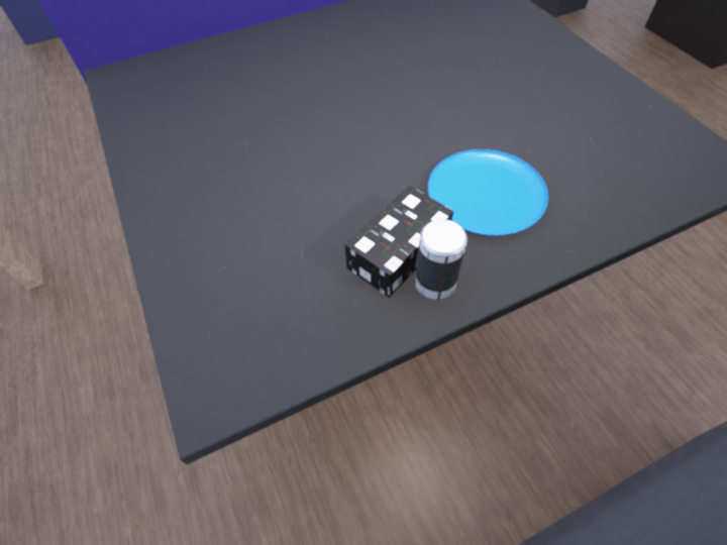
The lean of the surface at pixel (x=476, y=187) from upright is 90 degrees.
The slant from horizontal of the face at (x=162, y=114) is 0 degrees.
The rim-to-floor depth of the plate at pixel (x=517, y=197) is 1.2 centimetres.
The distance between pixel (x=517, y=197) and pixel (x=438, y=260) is 29.3 centimetres.
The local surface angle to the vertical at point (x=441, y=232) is 90 degrees.
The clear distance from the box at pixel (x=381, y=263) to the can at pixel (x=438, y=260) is 0.6 centimetres.
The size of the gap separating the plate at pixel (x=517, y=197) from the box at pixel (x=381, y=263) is 1.4 centimetres.
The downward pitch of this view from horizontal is 55 degrees.
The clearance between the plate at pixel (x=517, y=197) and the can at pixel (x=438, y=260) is 8.0 centimetres.
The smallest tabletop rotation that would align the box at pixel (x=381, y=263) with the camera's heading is 43 degrees.
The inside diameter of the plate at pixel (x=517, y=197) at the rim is 21.0 centimetres.
